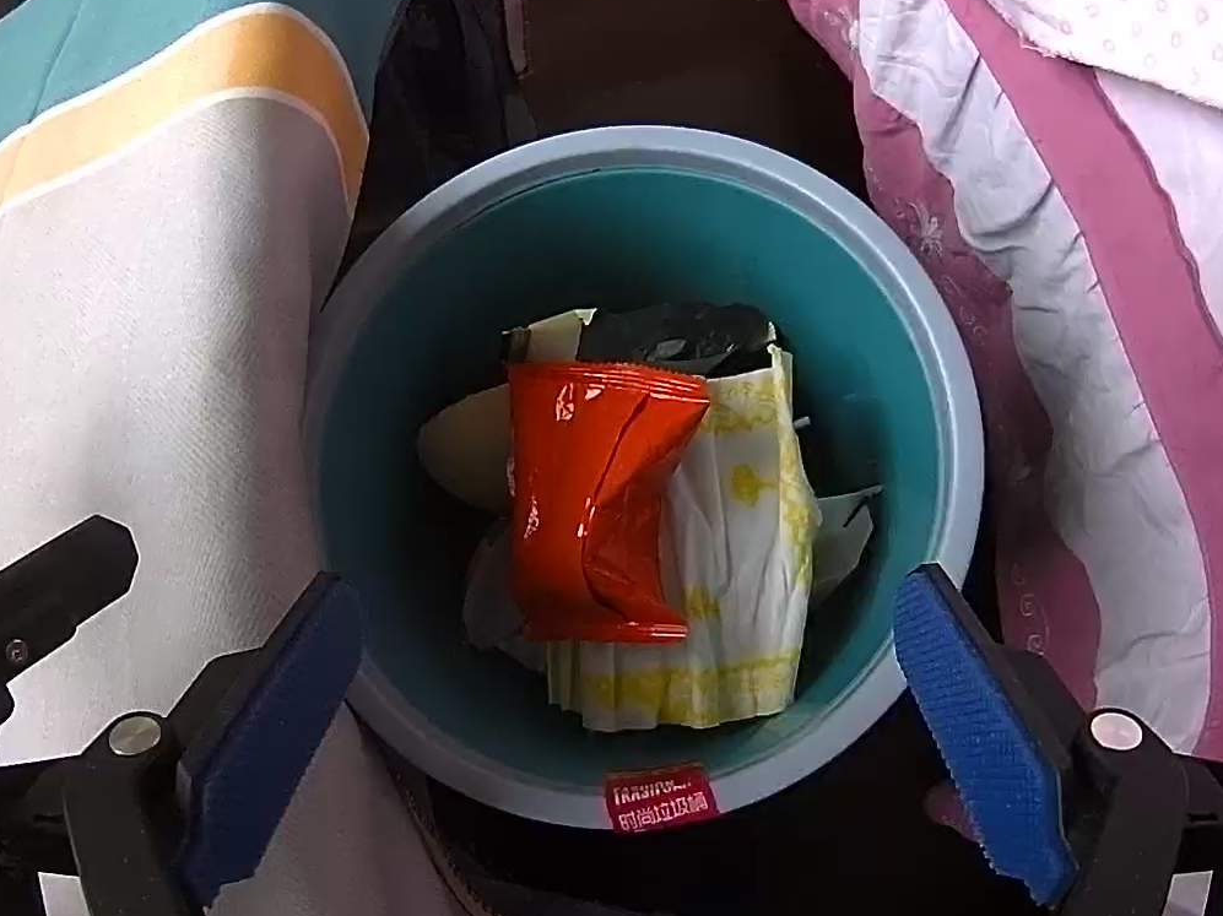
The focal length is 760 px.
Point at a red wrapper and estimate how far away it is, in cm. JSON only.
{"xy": [596, 433], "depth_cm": 25.1}
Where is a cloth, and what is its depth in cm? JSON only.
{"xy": [106, 250], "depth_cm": 22.5}
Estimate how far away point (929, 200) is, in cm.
43.6
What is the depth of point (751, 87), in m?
0.876
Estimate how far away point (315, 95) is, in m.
0.260
